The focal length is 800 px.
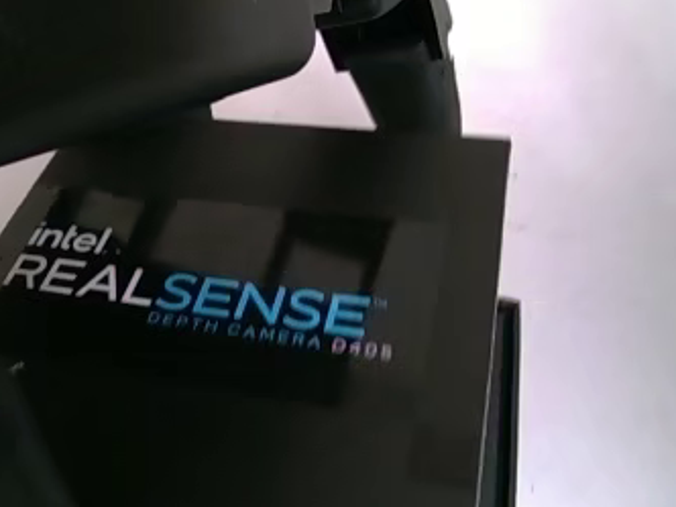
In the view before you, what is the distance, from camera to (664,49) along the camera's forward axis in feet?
0.868

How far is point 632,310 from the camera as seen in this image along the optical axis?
0.223 meters

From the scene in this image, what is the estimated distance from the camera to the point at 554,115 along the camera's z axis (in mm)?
252

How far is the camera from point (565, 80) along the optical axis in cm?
25.9

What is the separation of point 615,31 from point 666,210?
68mm

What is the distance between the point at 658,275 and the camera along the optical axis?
0.228 m

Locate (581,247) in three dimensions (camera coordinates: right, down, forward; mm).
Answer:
(67, -2, 232)

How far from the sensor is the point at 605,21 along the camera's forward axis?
0.271 meters

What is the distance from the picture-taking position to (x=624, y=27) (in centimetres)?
26.9

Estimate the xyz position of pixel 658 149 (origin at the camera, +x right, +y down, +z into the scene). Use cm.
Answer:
(9.3, -3.1, 24.6)

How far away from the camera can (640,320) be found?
22.2cm

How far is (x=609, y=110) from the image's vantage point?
0.253 metres

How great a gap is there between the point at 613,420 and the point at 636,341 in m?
0.023

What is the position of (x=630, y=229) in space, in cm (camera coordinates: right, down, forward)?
(8.1, -0.7, 23.4)
